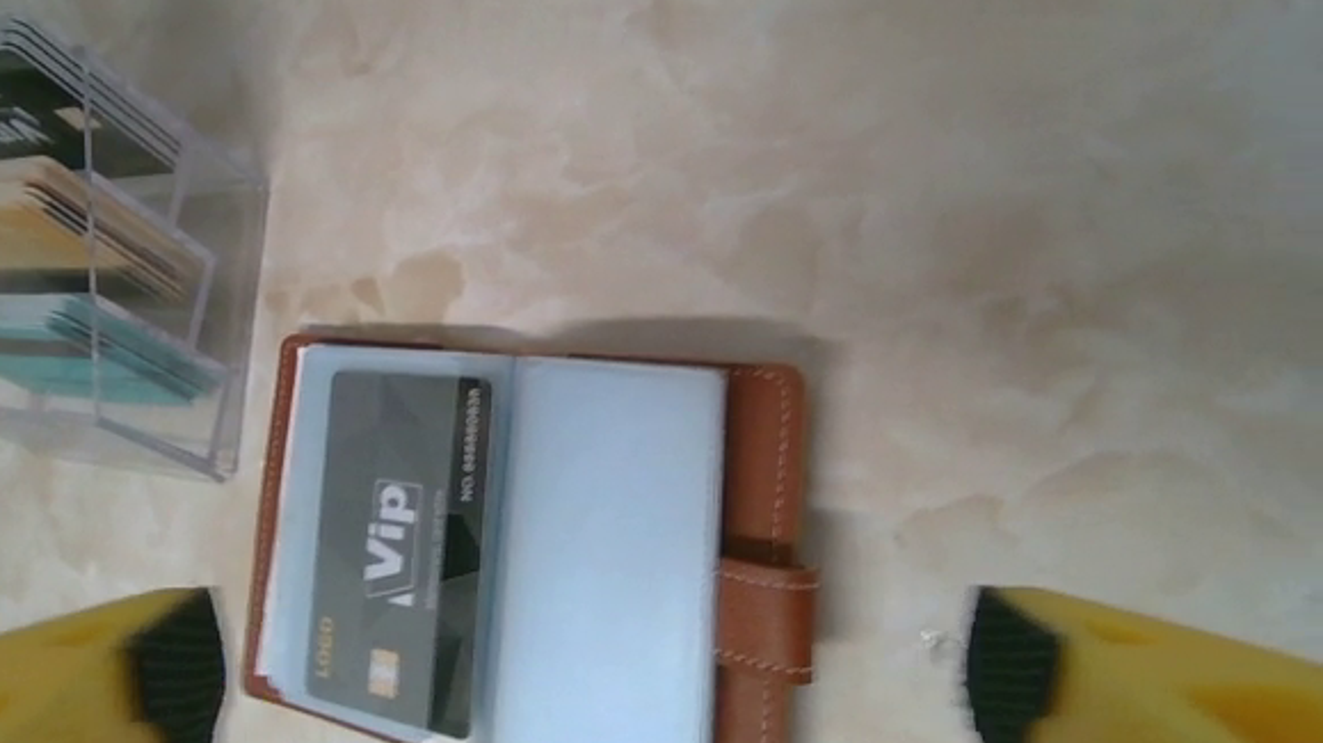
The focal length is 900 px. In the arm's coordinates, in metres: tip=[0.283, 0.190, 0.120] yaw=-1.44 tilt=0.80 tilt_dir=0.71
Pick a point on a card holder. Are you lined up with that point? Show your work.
Card holder: pixel (766, 593)
Where the gripper would land if lowered vertically: (852, 548)
Offset right in the picture ≈ -0.013 m
Offset up in the picture ≈ -0.007 m
Picture right, in the arm's axes = (cos(yaw), sin(yaw)) = (cos(-1.44), sin(-1.44)) = (0.130, -0.991)
Picture up, in the arm's axes = (-sin(yaw), cos(yaw)) = (0.991, 0.130)
Move = offset right × picture right + offset up × picture up = -0.013 × (0.130, -0.991) + (-0.007) × (0.991, 0.130) = (-0.009, 0.012) m
New position = tip + move = (0.283, 0.190) + (-0.009, 0.012) = (0.274, 0.202) m
Length of the move = √((-0.009)² + 0.012²) = 0.015 m
Lined up (within 0.02 m)? 0.015 < 0.02, so yes
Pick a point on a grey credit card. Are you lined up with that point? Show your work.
Grey credit card: pixel (401, 522)
Where the gripper would land if lowered vertically: (852, 548)
Offset right in the picture ≈ -0.109 m
Offset up in the picture ≈ 0.004 m
Picture right, in the arm's axes = (cos(yaw), sin(yaw)) = (cos(-1.44), sin(-1.44)) = (0.130, -0.991)
Picture up, in the arm's axes = (-sin(yaw), cos(yaw)) = (0.991, 0.130)
Move = offset right × picture right + offset up × picture up = -0.109 × (0.130, -0.991) + 0.004 × (0.991, 0.130) = (-0.010, 0.109) m
New position = tip + move = (0.283, 0.190) + (-0.010, 0.109) = (0.273, 0.299) m
Length of the move = √((-0.010)² + 0.109²) = 0.109 m
Lined up (within 0.02 m)? 0.109 ≥ 0.02, so no
